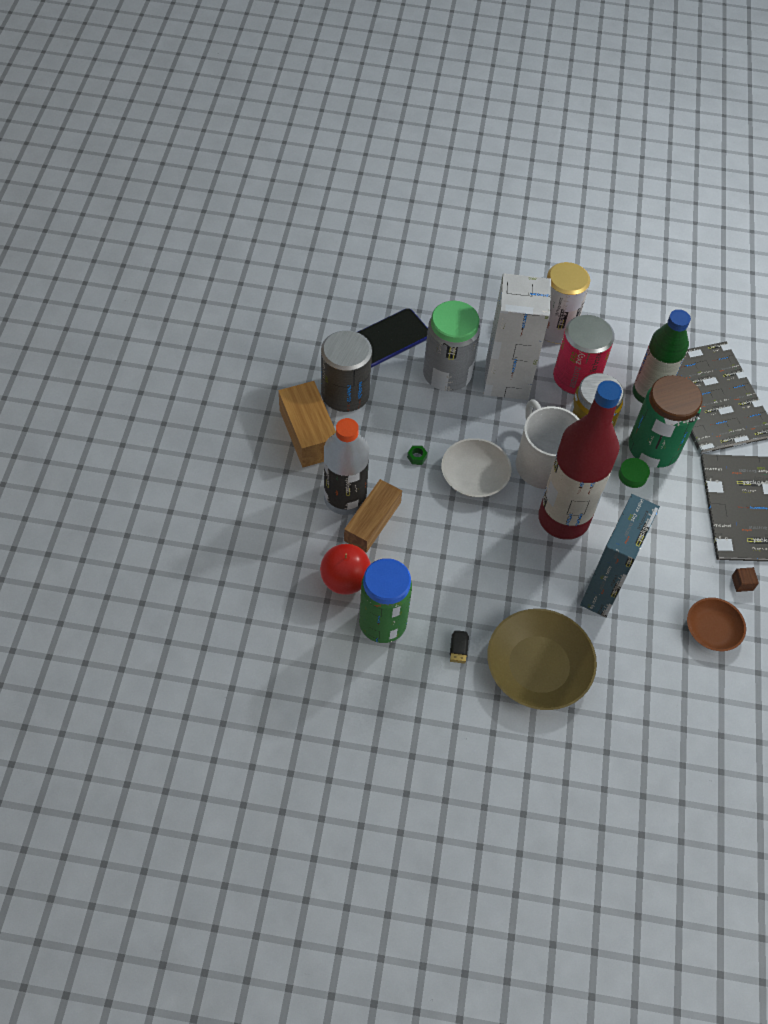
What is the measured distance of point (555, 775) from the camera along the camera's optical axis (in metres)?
1.416

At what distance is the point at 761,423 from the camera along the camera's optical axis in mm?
1705

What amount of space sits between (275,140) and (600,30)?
0.715 m

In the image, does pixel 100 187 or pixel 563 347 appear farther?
pixel 100 187

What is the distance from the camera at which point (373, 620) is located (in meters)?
1.442

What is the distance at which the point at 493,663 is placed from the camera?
4.822ft

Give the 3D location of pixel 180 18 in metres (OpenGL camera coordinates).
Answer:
(-0.395, 0.957, -2.165)

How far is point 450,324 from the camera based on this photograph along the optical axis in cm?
162.3

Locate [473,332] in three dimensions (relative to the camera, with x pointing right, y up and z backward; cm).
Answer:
(13.0, 26.1, -162.1)

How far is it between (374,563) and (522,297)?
450 mm

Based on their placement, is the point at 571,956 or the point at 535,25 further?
the point at 535,25

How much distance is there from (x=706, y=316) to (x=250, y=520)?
82.7cm

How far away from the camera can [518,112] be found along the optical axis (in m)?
2.068

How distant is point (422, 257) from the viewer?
186.8 cm

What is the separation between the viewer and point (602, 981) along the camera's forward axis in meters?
1.292

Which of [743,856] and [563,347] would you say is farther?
[563,347]

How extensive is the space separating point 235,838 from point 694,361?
1.009m
